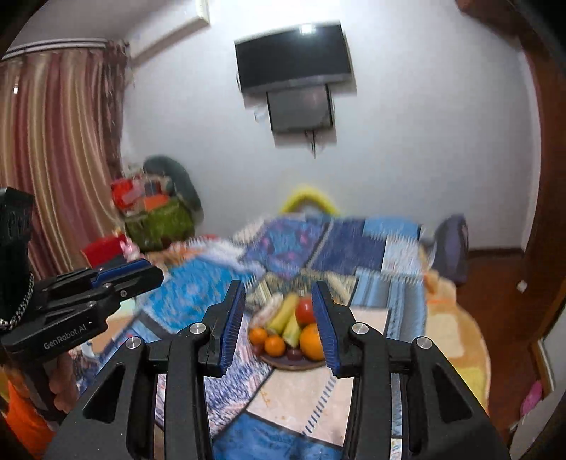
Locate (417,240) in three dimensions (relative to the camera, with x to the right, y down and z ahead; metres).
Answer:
(0.439, 0.019, 0.580)

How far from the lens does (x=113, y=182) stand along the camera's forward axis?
1.55 meters

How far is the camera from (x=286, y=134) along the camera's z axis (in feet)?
4.43

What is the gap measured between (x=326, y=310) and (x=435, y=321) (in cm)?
41.4

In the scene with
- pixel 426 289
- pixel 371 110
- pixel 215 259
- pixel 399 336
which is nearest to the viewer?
pixel 399 336

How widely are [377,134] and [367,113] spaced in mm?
155

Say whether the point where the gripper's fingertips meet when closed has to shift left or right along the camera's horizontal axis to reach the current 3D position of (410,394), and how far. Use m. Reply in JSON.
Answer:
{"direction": "right", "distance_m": 0.044}

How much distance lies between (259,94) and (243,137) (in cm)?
33.5

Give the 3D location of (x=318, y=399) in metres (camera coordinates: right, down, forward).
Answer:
(0.066, 0.257, 0.264)

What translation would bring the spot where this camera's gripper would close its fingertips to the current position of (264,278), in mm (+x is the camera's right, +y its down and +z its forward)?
(-33, 81, 449)

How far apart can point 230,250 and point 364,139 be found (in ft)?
3.59

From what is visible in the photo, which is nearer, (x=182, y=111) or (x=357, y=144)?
(x=357, y=144)

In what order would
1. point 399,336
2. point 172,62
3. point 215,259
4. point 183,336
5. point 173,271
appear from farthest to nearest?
point 172,62
point 215,259
point 173,271
point 399,336
point 183,336

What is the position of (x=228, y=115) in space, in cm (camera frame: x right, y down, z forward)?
(-34.5, -86.0, 138.9)

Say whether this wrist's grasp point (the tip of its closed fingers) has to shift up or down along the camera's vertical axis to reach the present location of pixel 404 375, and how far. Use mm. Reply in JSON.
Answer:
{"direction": "down", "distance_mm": 16}

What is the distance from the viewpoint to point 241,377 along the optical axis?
312 mm

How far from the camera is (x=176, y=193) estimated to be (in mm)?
1620

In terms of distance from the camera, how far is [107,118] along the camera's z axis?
1329mm

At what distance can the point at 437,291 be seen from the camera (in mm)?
442

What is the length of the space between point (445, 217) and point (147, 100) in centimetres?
266.9

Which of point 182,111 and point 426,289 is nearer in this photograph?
point 426,289

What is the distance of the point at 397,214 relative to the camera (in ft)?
4.45

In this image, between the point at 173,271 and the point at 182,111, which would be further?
the point at 182,111

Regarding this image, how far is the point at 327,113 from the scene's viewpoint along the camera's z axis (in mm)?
1148

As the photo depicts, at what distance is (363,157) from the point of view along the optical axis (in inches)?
49.97

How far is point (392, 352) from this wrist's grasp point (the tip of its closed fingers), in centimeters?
7.8

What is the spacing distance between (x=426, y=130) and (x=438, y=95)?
0.939 ft
